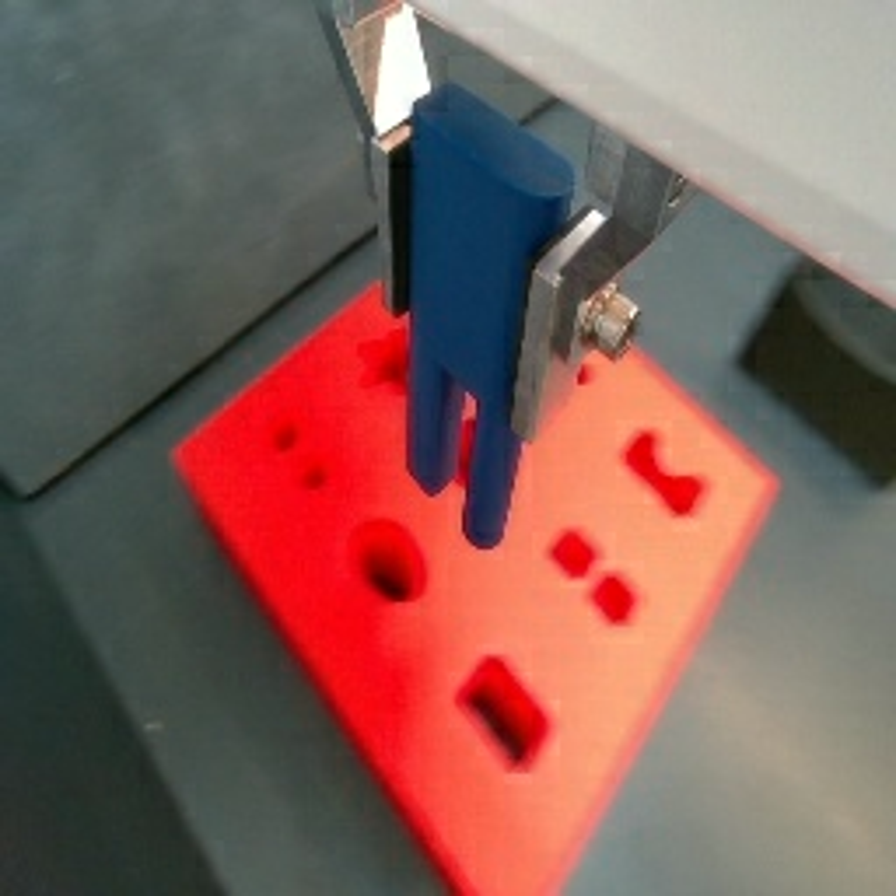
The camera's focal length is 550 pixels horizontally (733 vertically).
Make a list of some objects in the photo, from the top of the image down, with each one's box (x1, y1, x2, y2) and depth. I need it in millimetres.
black block: [742, 276, 896, 483], 367 mm
red board with holes: [175, 290, 774, 896], 262 mm

